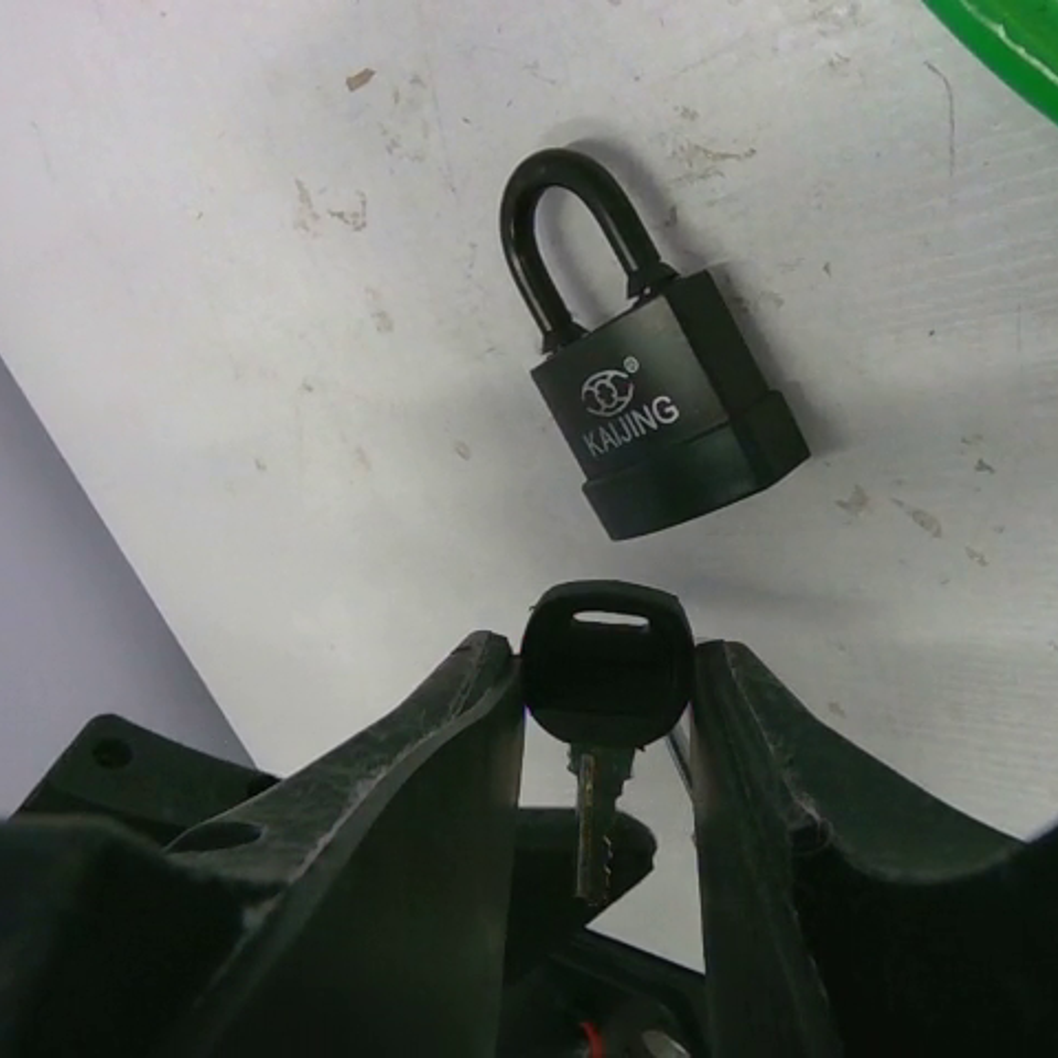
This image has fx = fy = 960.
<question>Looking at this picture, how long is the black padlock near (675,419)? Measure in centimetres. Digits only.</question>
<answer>8.6</answer>
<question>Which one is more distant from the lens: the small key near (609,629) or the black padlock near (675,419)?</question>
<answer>black padlock</answer>
